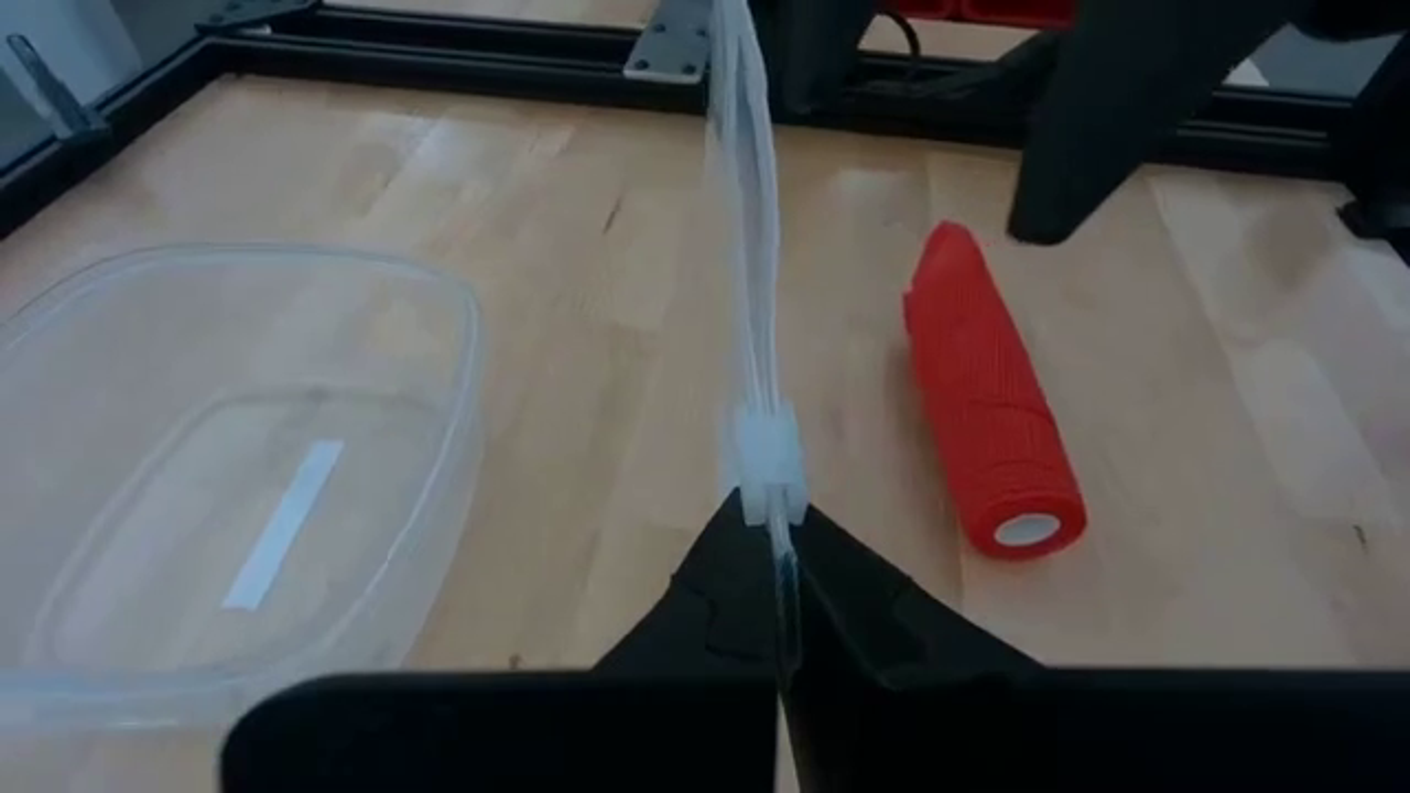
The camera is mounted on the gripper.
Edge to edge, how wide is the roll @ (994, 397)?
It measures about 4.1 centimeters.
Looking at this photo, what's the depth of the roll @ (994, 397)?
It's 24.9 centimeters away.
